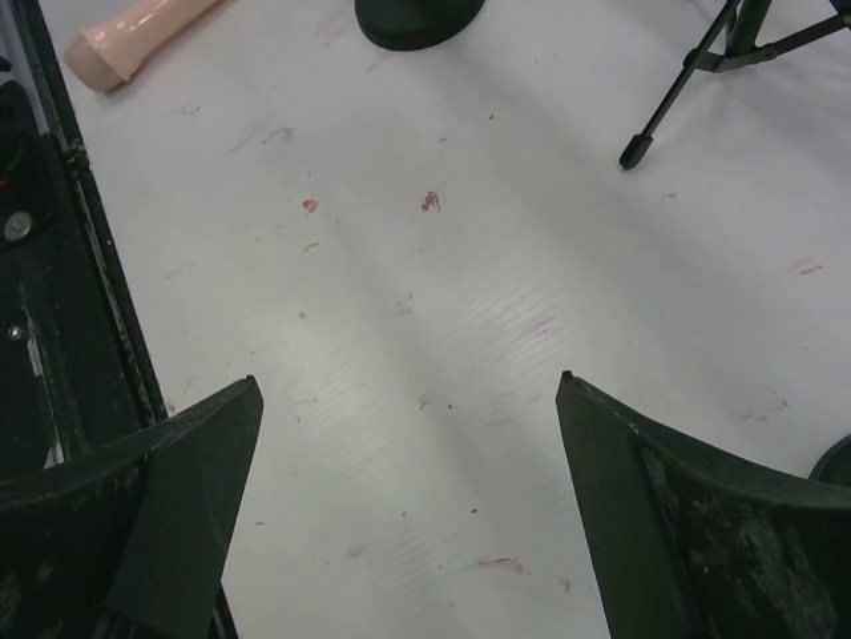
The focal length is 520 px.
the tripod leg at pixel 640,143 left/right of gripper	right
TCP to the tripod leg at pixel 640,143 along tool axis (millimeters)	204
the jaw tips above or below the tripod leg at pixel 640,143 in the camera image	below
